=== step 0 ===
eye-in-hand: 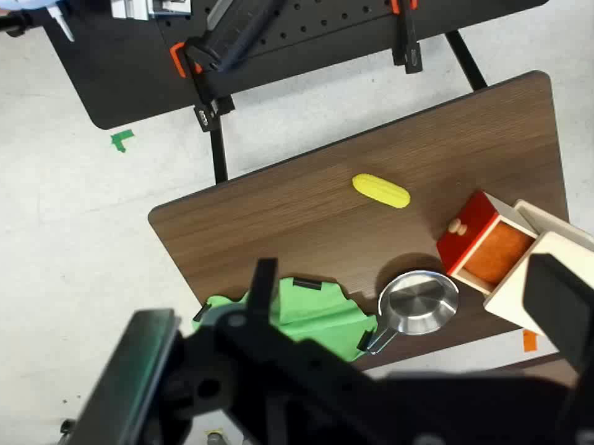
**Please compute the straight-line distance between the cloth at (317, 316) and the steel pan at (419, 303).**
About 17.9 cm

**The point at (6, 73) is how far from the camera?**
About 135.3 cm

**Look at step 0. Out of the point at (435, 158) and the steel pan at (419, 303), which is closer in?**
The point at (435, 158)

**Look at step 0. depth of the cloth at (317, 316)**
About 80.4 cm

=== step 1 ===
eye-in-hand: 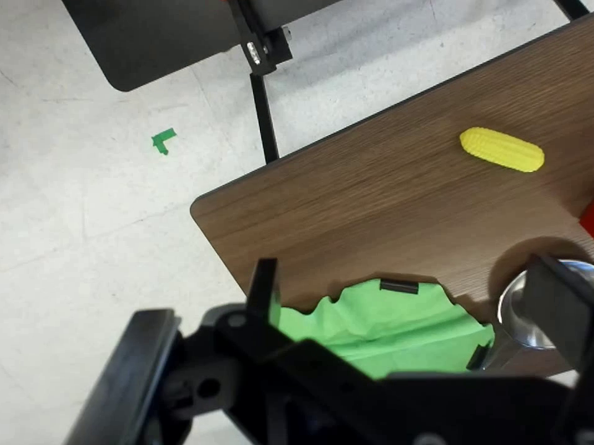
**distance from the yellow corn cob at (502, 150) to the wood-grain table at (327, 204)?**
About 20.2 cm

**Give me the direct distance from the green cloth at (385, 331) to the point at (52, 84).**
About 113.0 cm

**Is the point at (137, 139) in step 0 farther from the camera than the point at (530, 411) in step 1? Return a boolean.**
True

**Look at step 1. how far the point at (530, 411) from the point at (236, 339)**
About 6.5 cm

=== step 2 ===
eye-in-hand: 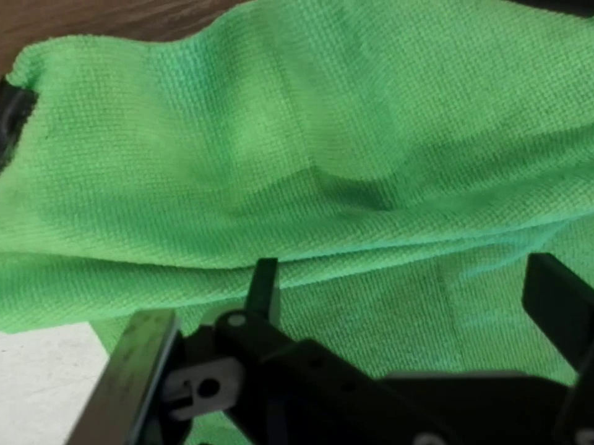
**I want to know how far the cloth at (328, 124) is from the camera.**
About 16.3 cm

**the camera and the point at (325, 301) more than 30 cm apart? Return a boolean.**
False

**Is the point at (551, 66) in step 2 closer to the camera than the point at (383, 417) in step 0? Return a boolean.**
False

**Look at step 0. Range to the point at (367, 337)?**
About 81.3 cm

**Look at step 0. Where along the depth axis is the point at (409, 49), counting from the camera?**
About 56.4 cm

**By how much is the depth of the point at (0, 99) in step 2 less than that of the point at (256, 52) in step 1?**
22.9 cm

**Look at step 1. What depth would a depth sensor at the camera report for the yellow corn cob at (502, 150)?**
About 45.1 cm

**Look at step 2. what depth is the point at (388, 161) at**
About 17.1 cm

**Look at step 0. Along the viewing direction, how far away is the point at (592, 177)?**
About 129.6 cm

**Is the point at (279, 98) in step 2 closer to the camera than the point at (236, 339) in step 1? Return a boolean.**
False

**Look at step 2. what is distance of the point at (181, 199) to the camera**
About 17.9 cm

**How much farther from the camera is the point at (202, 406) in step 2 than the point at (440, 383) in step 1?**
2.0 cm

